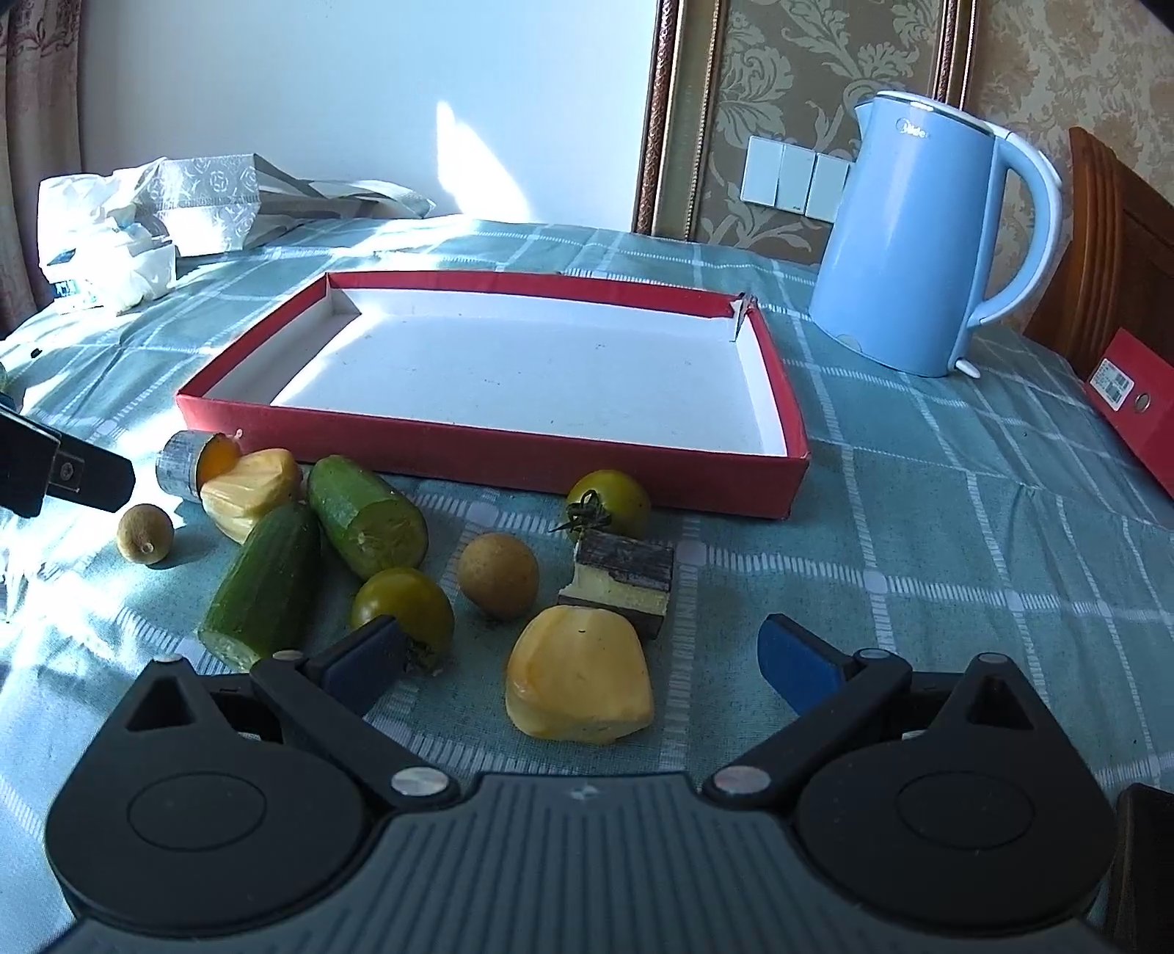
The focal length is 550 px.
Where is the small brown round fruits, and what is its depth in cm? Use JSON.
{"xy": [500, 577], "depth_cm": 18.6}
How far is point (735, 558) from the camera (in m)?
0.229
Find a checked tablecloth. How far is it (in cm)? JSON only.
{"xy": [918, 470], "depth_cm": 28.8}
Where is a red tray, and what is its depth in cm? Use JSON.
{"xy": [485, 459], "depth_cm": 23.1}
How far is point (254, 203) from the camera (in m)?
0.487
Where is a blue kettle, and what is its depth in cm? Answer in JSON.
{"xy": [932, 235], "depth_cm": 33.6}
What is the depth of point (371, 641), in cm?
10.7
